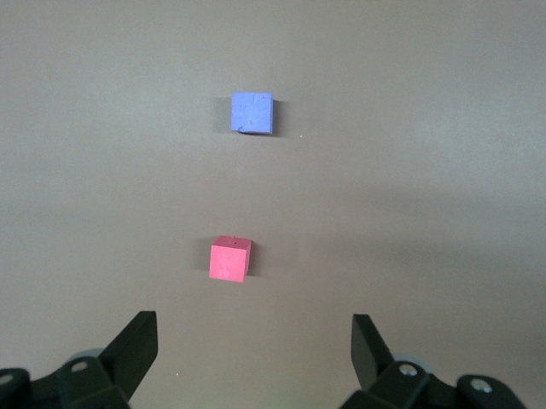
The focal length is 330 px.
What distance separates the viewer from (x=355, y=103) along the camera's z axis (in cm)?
55.5

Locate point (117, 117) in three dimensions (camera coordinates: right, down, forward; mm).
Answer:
(-279, -160, 579)

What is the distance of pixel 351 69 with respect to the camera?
54.5 centimetres

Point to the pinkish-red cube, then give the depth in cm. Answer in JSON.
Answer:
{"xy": [230, 258], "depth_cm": 55.4}

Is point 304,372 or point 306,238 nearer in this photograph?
point 306,238

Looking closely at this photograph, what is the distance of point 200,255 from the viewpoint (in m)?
0.62

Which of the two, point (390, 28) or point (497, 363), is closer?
point (390, 28)

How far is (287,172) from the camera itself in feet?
1.91

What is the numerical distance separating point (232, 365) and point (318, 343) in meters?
0.18

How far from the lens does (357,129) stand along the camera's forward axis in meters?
0.56

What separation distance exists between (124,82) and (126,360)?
563 millimetres

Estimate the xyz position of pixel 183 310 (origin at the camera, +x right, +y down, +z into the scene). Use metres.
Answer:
(-0.178, 0.199, 0.640)

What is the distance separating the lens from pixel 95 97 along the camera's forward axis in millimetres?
574

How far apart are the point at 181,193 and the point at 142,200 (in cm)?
7.5

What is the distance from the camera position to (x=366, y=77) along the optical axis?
21.51 inches

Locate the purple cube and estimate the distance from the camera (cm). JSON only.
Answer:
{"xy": [252, 113], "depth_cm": 51.0}

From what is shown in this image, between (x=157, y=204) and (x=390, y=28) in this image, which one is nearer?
(x=390, y=28)

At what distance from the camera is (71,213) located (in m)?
0.62

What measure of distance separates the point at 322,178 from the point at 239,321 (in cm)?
31.7
